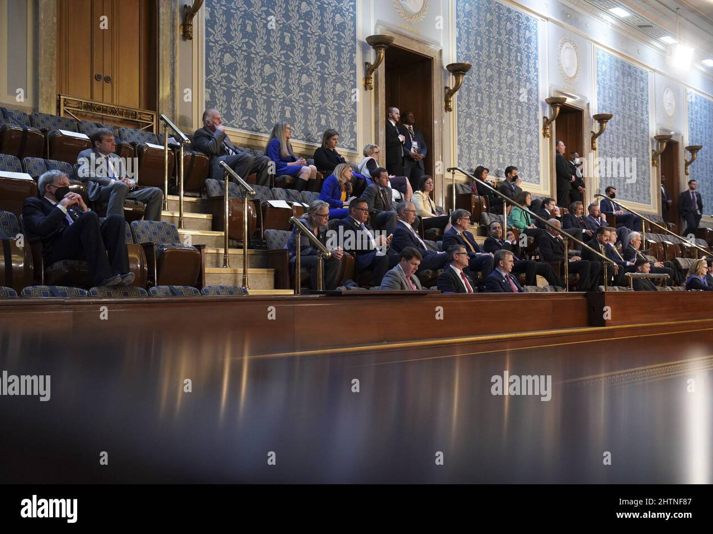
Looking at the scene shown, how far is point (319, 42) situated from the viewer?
6.43 metres

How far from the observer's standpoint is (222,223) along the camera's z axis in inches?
174

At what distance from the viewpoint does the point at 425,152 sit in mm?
7153

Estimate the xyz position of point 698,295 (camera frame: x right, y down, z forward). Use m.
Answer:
(2.30, 0.19, 4.93)

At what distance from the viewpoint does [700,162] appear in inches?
463

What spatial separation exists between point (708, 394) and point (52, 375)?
3116mm

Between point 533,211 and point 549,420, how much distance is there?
471 centimetres

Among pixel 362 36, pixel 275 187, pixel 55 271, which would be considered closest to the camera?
pixel 55 271

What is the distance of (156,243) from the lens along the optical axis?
3517mm

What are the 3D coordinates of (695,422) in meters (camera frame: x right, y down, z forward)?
(1.38, 0.63, 2.98)

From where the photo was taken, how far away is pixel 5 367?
1.63 m

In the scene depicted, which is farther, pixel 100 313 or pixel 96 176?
pixel 96 176

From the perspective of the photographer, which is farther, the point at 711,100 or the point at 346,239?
the point at 711,100

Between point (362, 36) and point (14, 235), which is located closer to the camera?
point (14, 235)

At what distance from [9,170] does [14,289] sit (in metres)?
1.08

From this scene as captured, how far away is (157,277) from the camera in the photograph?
340 cm

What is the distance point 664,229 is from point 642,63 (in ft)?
11.3

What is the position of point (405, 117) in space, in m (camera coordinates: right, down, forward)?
(0.50, -1.52, 7.45)

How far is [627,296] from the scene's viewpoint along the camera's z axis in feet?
13.4

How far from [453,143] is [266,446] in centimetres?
597

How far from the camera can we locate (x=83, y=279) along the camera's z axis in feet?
10.3

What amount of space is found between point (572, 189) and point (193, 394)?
7786mm

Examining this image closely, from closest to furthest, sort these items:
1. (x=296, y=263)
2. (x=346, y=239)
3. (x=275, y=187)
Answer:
(x=296, y=263) < (x=346, y=239) < (x=275, y=187)
